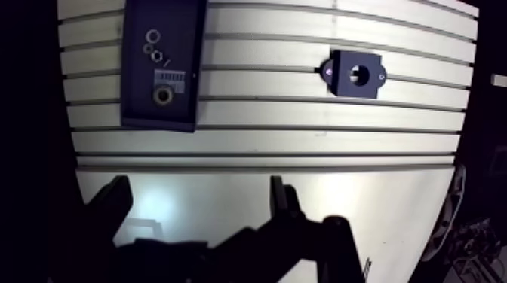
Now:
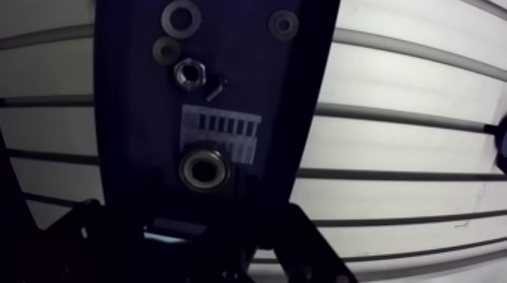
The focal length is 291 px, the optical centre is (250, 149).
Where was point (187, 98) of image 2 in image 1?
[156, 66]
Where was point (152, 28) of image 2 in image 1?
[142, 40]
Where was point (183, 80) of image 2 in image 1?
[154, 59]
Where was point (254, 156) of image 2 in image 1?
[184, 89]
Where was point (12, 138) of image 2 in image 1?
[70, 94]
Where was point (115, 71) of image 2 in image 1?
[128, 57]
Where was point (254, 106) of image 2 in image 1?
[182, 67]
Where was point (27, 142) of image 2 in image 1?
[80, 95]
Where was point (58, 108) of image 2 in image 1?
[100, 76]
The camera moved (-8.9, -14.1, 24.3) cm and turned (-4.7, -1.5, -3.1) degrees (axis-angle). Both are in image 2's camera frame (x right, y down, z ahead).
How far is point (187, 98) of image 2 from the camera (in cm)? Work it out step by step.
Same point in image 1: (156, 66)
Lens distortion: too large to triangulate
Depth ~ 17.5 cm
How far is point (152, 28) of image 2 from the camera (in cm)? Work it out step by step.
Same point in image 1: (142, 40)
Lens distortion: too large to triangulate
Depth ~ 15.4 cm
